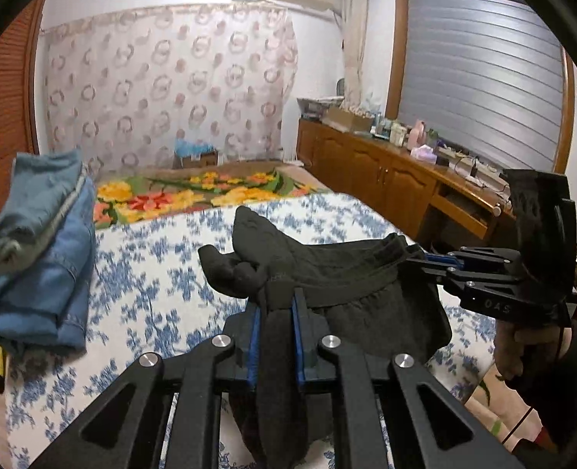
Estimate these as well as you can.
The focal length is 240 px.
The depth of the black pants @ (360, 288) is 0.170 metres.
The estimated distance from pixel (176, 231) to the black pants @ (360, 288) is 0.316 metres.
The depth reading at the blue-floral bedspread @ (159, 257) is 0.312 metres.
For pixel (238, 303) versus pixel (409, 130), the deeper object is pixel (409, 130).
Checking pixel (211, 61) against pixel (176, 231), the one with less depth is pixel (176, 231).
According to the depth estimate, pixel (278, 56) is 1.729 metres from the camera.
